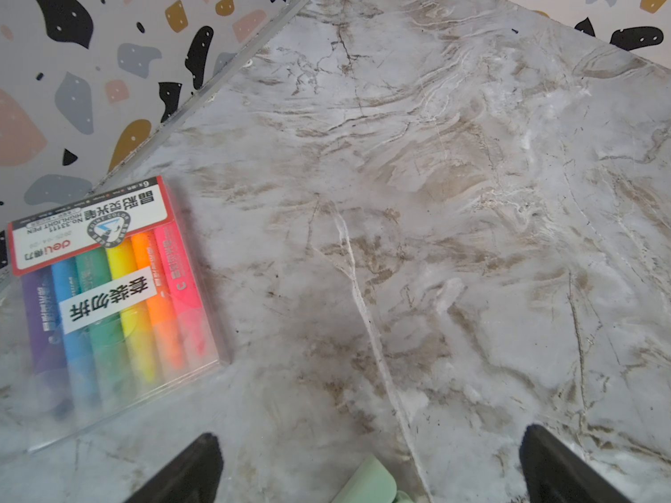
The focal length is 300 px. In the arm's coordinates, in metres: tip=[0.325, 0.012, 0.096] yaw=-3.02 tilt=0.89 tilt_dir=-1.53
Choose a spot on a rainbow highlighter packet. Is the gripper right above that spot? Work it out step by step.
Rainbow highlighter packet: at (115, 300)
Spot straight below the gripper: (349, 434)
Error right in the image ≈ -0.142 m
Error up in the image ≈ 0.069 m
Image right, in the arm's axes = (cos(yaw), sin(yaw)) = (cos(-3.02), sin(-3.02)) = (-0.993, -0.121)
Image up, in the arm's axes = (-sin(yaw), cos(yaw)) = (0.121, -0.993)
Move = error right * image right + error up * image up = -0.142 * (-0.993, -0.121) + 0.069 * (0.121, -0.993) = (0.149, -0.051) m
Target = tip + move = (0.325, 0.012) + (0.149, -0.051) = (0.474, -0.039) m
Length of the move = sqrt(0.149^2 + (-0.051)^2) = 0.157 m
Lined up (within 0.02 m)? 0.157 >= 0.02, so no
